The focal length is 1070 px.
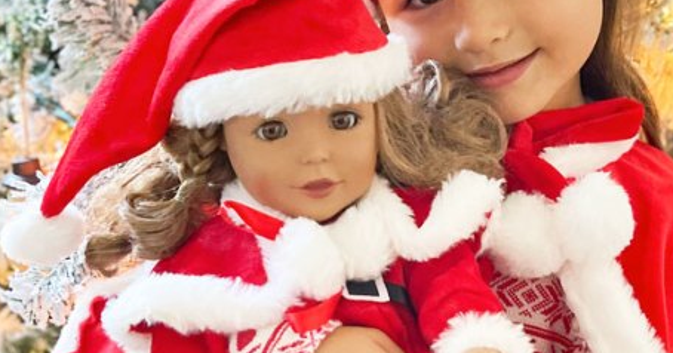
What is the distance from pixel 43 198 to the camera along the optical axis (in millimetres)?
592

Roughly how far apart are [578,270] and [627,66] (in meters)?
0.18

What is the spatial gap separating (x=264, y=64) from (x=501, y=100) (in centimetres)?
17

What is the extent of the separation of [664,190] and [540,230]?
0.32 feet

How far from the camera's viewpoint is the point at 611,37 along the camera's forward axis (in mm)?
716

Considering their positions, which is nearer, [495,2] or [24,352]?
[495,2]

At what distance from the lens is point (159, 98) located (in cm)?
55

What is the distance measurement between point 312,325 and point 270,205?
0.07 meters

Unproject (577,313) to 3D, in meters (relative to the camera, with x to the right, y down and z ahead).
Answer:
(0.14, 0.08, 0.61)

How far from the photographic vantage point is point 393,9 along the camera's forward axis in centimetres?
67

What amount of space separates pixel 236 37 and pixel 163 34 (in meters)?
0.05

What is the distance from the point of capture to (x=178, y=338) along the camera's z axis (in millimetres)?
582

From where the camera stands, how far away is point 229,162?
60 cm

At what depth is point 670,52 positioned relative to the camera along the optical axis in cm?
88

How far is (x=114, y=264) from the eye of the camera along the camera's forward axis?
2.06 feet

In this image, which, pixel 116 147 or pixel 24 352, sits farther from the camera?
pixel 24 352

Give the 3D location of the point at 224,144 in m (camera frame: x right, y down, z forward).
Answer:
(-0.06, -0.02, 0.59)

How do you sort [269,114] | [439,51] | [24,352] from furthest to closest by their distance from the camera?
[24,352]
[439,51]
[269,114]

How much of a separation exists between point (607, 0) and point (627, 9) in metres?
0.01

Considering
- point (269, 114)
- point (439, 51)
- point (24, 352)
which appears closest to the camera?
point (269, 114)

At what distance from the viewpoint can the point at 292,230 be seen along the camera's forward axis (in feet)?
1.87

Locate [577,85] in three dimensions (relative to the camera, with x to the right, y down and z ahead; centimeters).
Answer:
(16, -6, 72)

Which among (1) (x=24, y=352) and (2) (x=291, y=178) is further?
(1) (x=24, y=352)
